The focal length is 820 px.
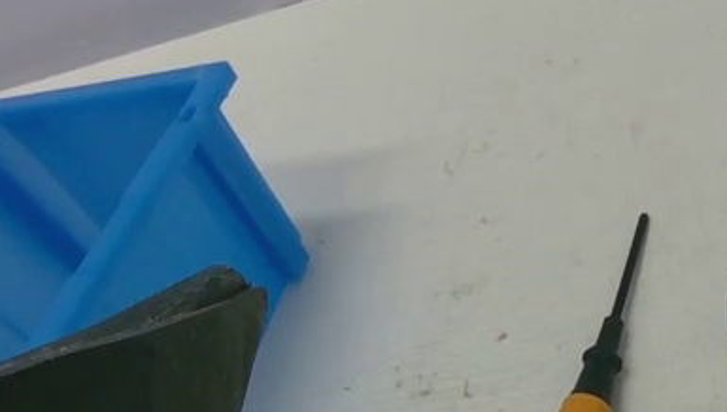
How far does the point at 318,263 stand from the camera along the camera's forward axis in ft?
1.363

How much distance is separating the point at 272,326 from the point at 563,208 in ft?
0.479

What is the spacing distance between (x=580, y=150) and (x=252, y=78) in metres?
0.258

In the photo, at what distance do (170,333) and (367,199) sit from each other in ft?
1.041

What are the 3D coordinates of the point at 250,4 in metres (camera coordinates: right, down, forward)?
(-0.085, -0.157, 0.665)

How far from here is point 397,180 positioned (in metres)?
0.436

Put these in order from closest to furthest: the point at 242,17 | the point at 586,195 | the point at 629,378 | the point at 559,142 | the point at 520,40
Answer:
the point at 629,378
the point at 586,195
the point at 559,142
the point at 520,40
the point at 242,17

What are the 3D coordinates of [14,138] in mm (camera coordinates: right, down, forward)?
(-169, -33, 439)

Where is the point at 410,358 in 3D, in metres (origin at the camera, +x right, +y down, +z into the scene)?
(0.021, 0.064, 0.350)

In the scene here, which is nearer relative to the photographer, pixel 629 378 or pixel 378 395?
pixel 629 378

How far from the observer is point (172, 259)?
1.126 feet

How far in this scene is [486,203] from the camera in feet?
1.303

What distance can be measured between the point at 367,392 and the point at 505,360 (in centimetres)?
5.9

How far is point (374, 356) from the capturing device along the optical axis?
35.8 cm

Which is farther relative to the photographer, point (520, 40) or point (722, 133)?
point (520, 40)

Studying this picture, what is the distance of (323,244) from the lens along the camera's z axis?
423 mm

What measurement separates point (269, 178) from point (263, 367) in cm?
13.7

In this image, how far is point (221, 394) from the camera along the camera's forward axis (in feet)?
0.462

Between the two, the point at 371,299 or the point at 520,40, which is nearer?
the point at 371,299

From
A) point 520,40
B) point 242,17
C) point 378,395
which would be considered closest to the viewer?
point 378,395

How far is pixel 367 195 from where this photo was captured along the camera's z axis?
437 mm

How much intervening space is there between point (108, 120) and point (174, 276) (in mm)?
104

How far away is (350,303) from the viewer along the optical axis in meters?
0.386
